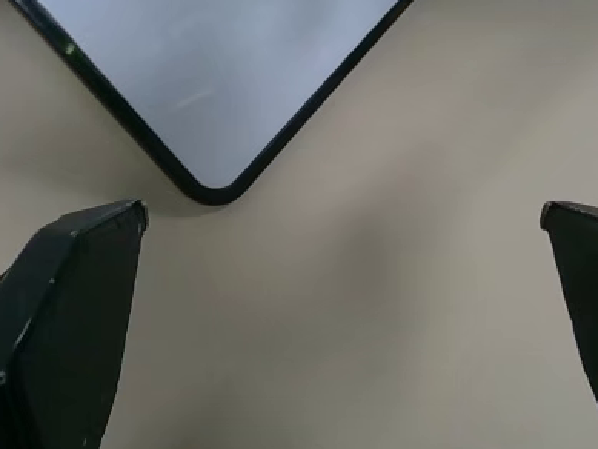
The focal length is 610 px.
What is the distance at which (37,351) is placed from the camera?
2.52 inches

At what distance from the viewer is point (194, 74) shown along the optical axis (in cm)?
17.8

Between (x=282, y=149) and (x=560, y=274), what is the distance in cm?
11.0

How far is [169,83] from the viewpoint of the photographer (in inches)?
6.86

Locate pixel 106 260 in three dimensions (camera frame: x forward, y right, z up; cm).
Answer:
(8.5, -2.6, -0.5)

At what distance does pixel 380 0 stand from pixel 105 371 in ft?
0.577

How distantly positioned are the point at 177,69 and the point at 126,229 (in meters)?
0.093

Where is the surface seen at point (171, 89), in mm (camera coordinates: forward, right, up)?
(175, -37, 39)

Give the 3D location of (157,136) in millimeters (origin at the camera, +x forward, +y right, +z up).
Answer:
(169, -40, 25)

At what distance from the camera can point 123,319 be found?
0.306 ft

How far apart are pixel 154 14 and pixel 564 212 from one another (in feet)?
0.414

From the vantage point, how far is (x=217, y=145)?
0.598 feet

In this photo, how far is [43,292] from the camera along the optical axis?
0.218ft

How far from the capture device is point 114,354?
87mm

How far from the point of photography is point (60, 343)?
0.226 ft

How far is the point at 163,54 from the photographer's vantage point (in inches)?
6.81

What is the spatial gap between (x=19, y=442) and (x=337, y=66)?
16.8 cm
